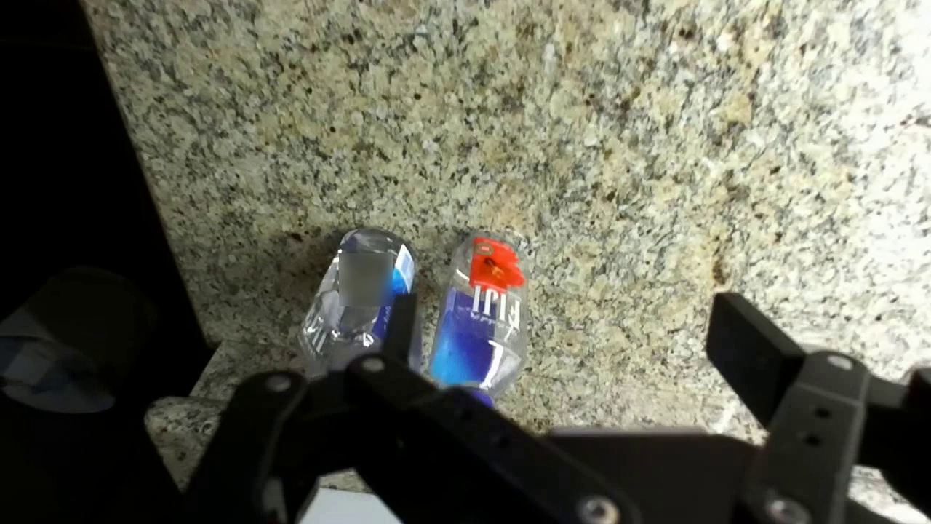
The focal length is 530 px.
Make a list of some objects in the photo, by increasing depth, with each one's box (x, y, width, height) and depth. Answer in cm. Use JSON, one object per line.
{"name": "clear plastic water bottle", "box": [299, 228, 123, 150], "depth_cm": 37.2}
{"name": "clear plastic water bottle", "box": [429, 232, 98, 172], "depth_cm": 38.1}

